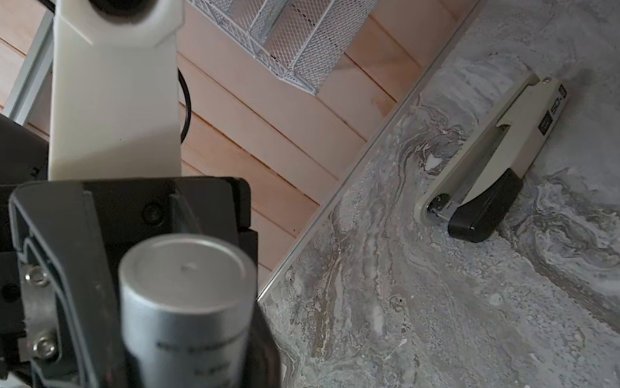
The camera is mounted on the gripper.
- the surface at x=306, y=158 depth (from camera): 670mm
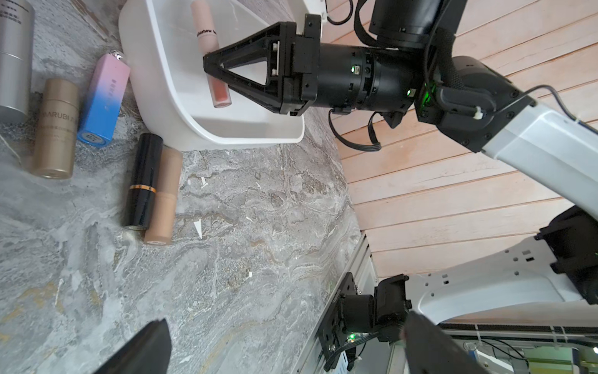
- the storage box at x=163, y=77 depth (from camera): 187mm
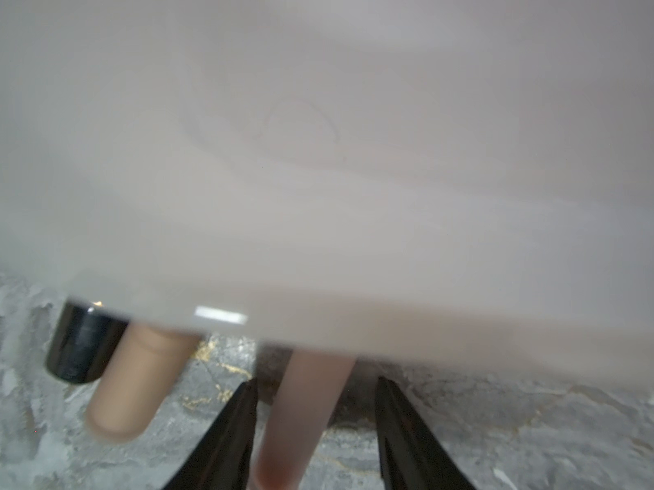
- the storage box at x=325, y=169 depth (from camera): 86mm
